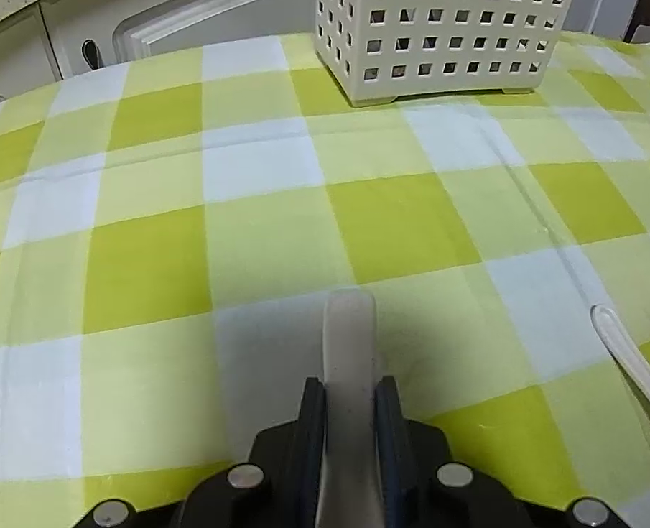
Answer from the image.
Estimate depth: the spot at pixel (53,307). I need it in centimeters. Digits only.
16.5
In this picture, how far from the camera is the spot at pixel (199,157) in centimeters? Digits only.
21.9
depth check: the spot at pixel (318,105) beyond the spot at pixel (212,434)? Answer yes or no.
yes
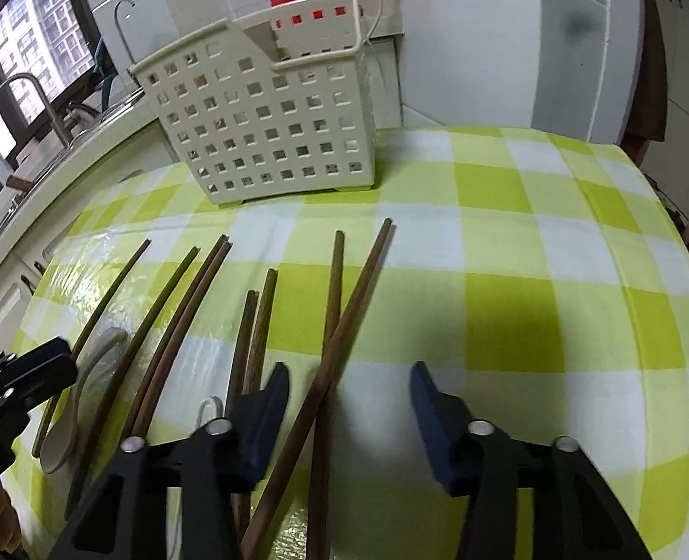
Estimate depth: the spot at pixel (412,260). I need it in centimeters. Digits only.
17.2
In this picture, how far from the camera is the spot at pixel (311,161) in centimeters? Digits only.
19.8
depth check: the spot at pixel (467,223) beyond the spot at pixel (396,69)? Answer yes or no.
no
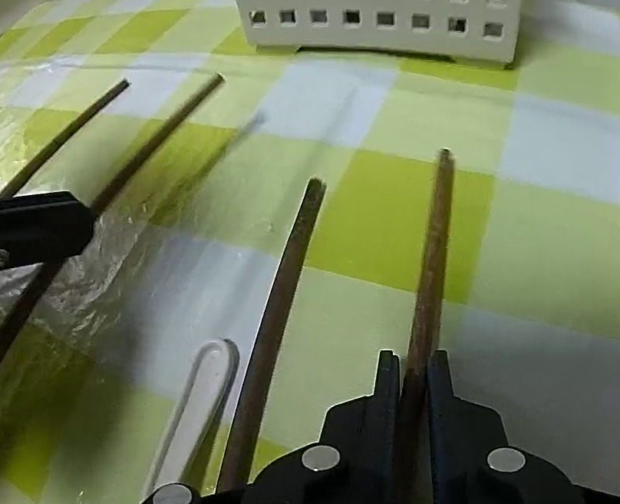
Estimate depth: the spot at pixel (409,0). I need it in centimeters. Digits only.
18.8
In this picture, how far from the camera is the spot at pixel (470,202) in centimeters? Digits only.
16.1
depth check: the spot at pixel (407,54) beyond the spot at pixel (53,21)? Answer yes or no.
no
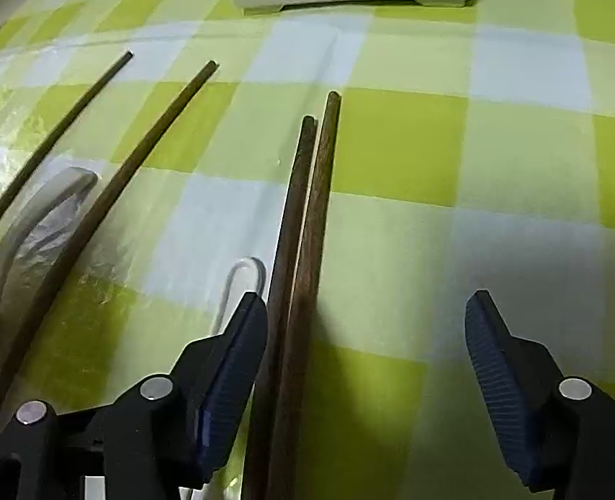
Estimate depth: the spot at pixel (437,313). I need it in centimeters. Digits only.
13.9
In this picture, how far from the camera is the spot at pixel (423,49) in centimeters? Digits only.
19.5
depth check: the spot at pixel (14,318) beyond the spot at pixel (521,357)? Answer yes or no.
yes
